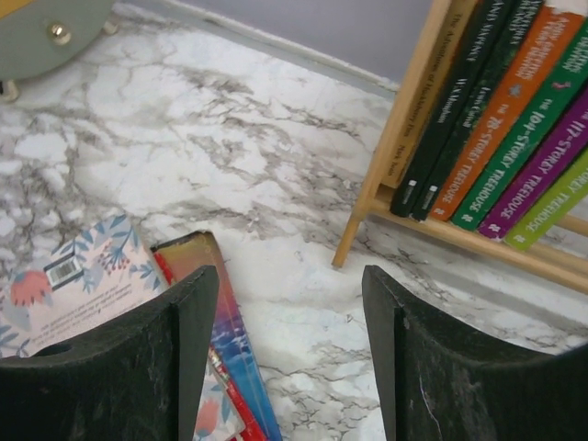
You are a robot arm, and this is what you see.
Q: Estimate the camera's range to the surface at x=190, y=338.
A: 112 millimetres
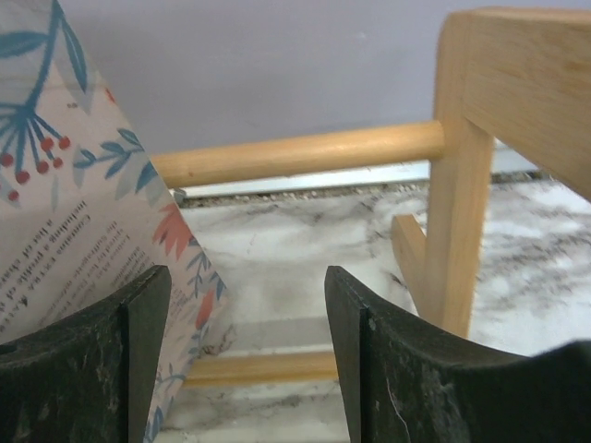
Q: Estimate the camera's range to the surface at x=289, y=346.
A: 254 millimetres
